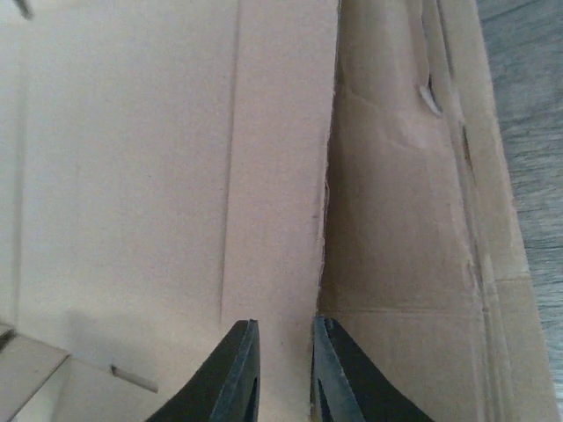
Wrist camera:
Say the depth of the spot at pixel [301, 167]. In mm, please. 110
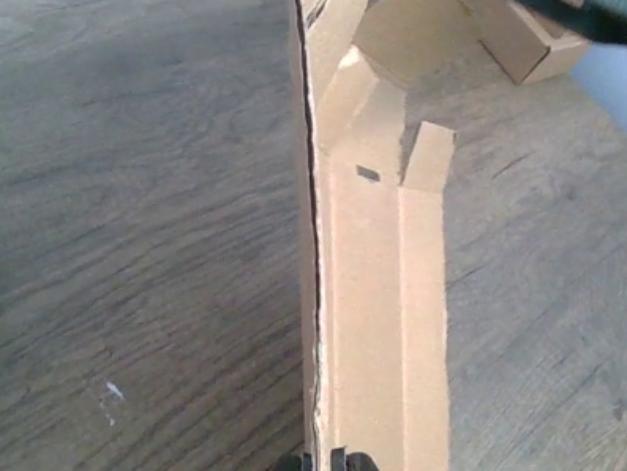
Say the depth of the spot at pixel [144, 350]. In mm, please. 346
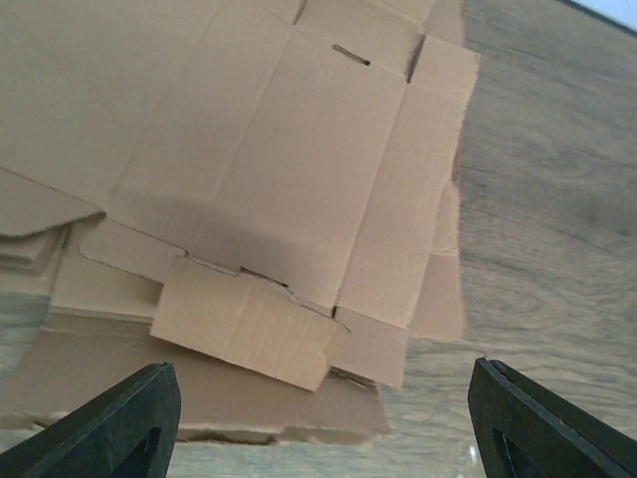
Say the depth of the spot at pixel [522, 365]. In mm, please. 300
